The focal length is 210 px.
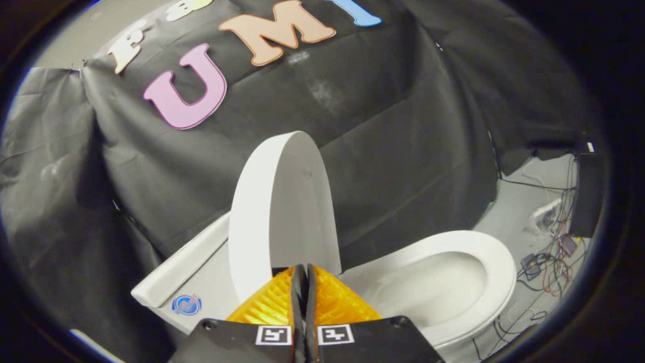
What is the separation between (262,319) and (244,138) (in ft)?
1.954

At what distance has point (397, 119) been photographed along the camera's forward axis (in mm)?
678

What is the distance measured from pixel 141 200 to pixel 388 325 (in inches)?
30.74

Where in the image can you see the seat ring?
[502,268]

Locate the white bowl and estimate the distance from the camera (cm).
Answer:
(435,290), 31.5 cm

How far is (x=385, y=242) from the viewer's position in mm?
708

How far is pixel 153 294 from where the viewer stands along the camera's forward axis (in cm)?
15.8

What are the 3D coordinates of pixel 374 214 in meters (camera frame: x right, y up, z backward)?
(0.178, -0.129, -0.688)

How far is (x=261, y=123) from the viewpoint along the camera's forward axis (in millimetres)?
588

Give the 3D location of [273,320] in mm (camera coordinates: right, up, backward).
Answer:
(-21, -73, -73)

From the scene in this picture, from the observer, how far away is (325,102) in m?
0.617

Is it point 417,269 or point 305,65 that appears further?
point 305,65

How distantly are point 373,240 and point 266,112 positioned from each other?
1.989ft

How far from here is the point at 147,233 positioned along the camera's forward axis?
1.623ft

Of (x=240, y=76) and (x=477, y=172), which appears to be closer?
(x=240, y=76)

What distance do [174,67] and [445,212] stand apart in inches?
47.57

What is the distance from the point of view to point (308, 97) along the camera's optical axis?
0.602m

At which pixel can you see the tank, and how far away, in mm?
(181, 272), 218 mm

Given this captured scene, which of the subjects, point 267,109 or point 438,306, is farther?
point 267,109

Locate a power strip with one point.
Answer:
[544,214]

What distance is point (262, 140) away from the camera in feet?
1.957

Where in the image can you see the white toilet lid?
(283,205)

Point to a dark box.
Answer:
(588,195)
